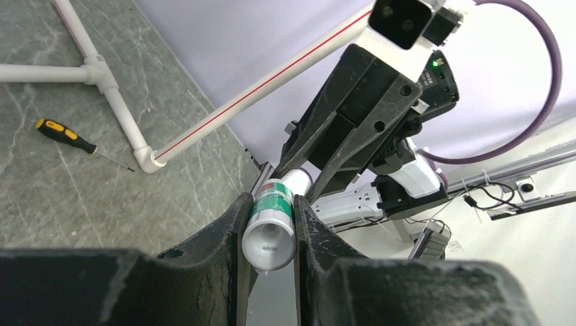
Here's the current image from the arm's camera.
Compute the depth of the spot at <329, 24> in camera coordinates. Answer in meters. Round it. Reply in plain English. The distance between the lens and the spot at <329, 24> is 0.70 m.
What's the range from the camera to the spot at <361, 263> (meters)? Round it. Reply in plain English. The distance between the lens and the spot at <361, 263> is 0.03 m.
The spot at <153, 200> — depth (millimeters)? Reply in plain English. The spot at <153, 200> appears at a camera distance of 557 mm.
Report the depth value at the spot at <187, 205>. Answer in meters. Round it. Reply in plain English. Measured from the camera, the spot at <187, 205> is 0.62 m away.
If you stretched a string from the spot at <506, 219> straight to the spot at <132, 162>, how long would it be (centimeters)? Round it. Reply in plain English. Going straight from the spot at <506, 219> to the spot at <132, 162> covers 123 cm.
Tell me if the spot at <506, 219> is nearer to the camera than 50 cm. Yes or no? no
